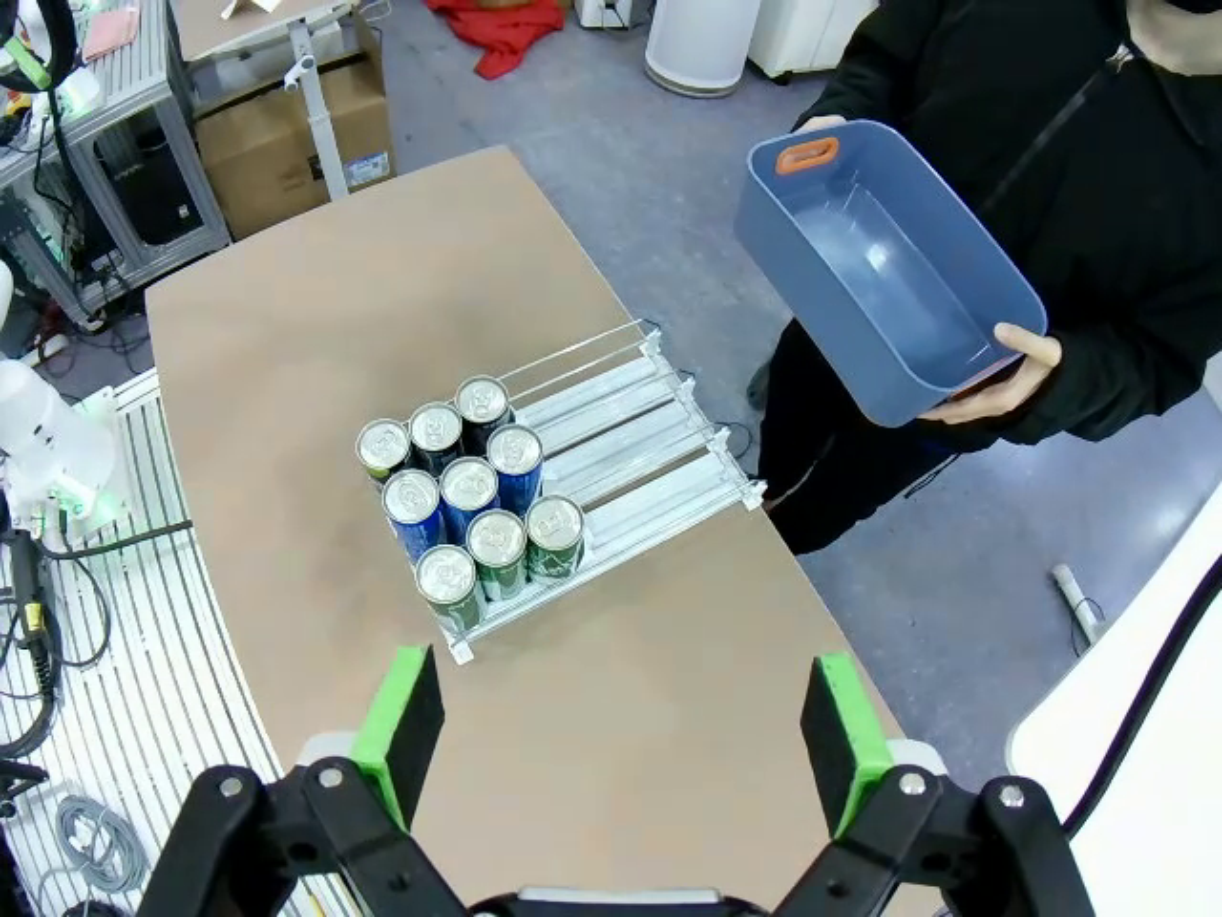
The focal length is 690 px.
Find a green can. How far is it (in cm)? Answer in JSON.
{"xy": [554, 520], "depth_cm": 59.5}
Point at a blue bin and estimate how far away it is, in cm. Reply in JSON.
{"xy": [892, 276], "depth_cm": 65.7}
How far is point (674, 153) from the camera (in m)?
2.23
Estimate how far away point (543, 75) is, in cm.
235.8
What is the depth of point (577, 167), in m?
2.16
